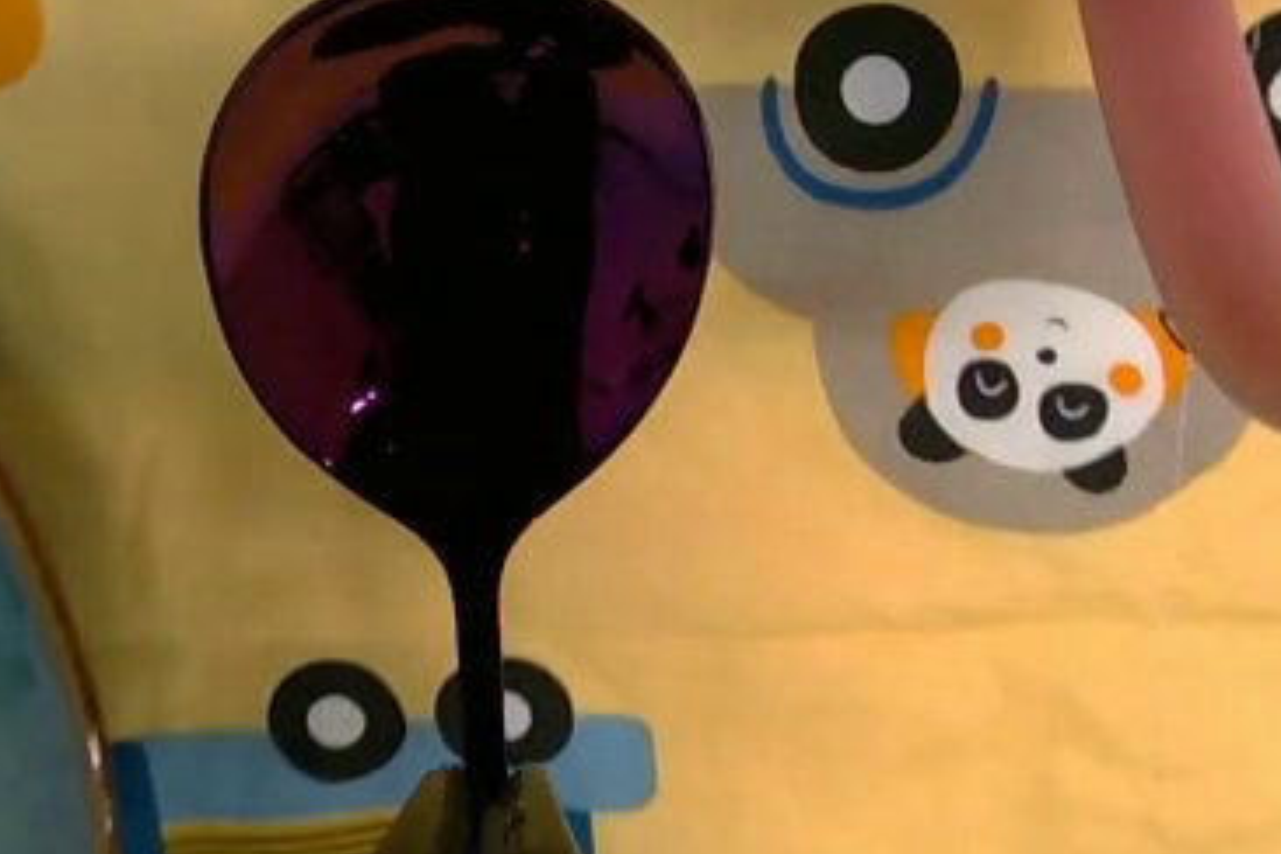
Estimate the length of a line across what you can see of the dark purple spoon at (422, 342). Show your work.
Real span ≈ 4.0 cm
Edge pixels: (206, 252), (629, 429)
Span in pixels = √((629 - 206)² + (429 - 252)²) = 459 px
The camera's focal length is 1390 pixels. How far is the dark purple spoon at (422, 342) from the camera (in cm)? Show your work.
Distance from the camera = focal length × real span / span in pixels = 1390 × 4.0 / 459 = 12.1 cm
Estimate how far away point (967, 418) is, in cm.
16.8
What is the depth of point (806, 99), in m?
0.152
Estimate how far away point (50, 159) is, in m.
0.155
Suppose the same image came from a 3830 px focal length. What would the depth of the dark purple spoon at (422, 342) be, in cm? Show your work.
Distance from the camera = focal length × real span / span in pixels = 3830 × 4.0 / 459 = 33.4 cm
